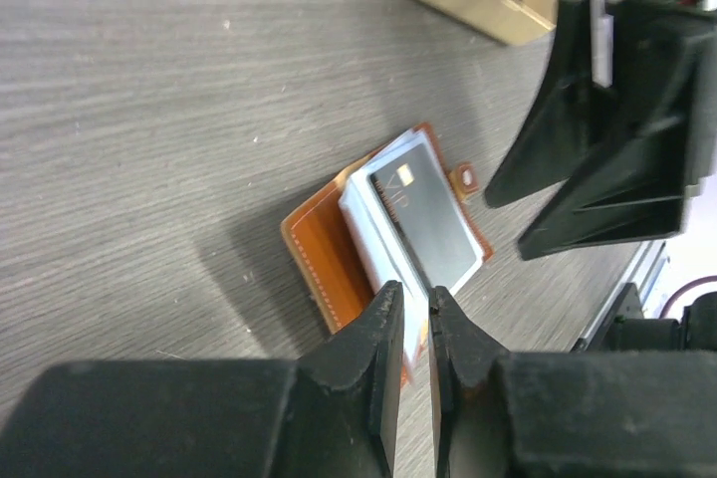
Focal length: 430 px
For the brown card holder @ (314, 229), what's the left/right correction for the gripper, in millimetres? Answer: left: 40 millimetres
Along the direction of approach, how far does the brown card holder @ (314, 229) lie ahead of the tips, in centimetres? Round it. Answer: 3 centimetres
